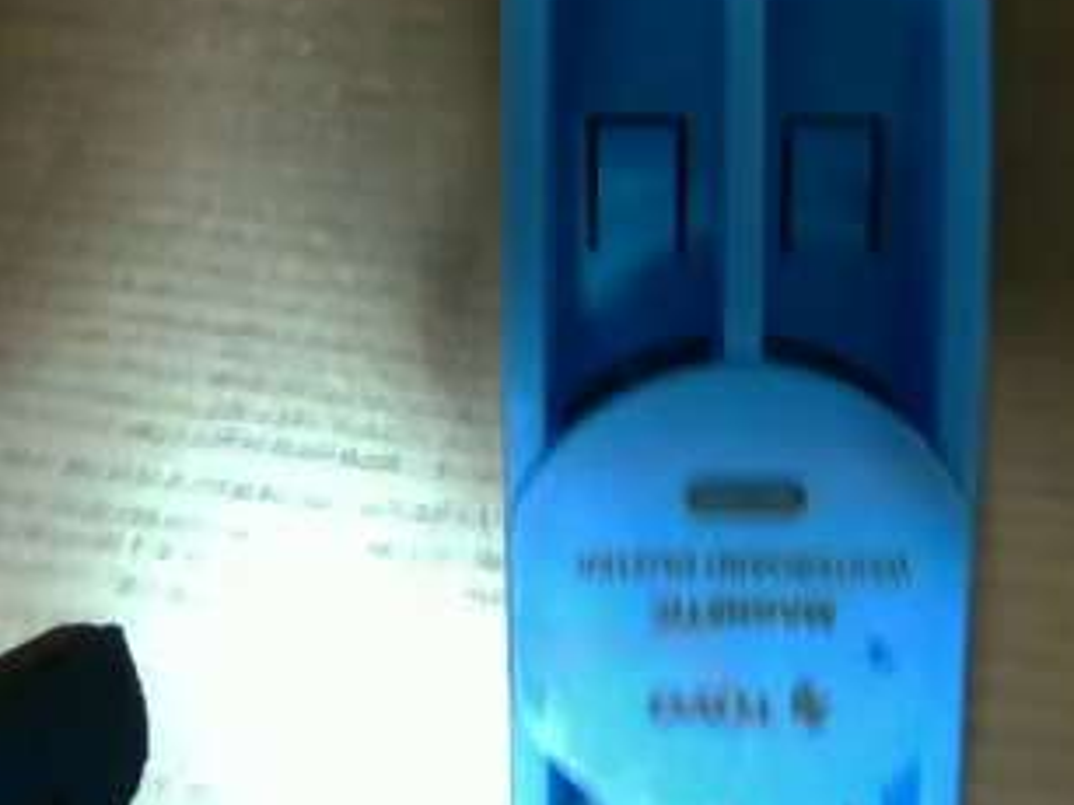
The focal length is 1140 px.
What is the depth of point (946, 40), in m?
0.120
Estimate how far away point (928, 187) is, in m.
0.126
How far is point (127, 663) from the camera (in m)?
0.096
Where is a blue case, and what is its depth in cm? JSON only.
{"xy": [743, 68], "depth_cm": 12.1}
